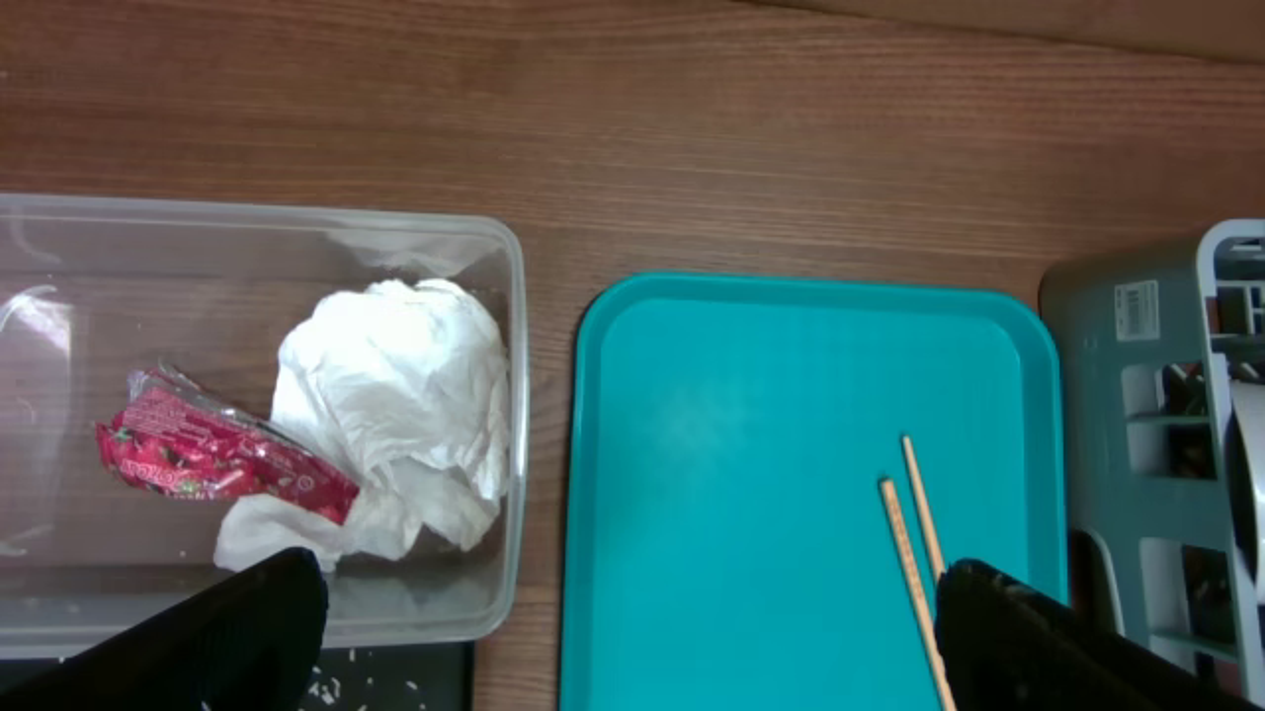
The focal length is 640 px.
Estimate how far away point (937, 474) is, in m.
0.40
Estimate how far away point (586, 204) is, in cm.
39.9
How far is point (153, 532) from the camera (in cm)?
34.4
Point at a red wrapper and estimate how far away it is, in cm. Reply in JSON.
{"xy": [186, 447], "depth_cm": 32.4}
